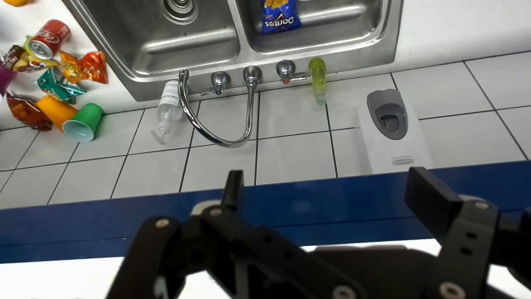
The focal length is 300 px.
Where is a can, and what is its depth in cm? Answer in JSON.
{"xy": [47, 42], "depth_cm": 78.1}
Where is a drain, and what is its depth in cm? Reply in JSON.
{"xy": [181, 15], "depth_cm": 89.2}
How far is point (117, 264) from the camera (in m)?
0.340
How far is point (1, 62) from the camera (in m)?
0.870
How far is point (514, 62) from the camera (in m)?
0.811
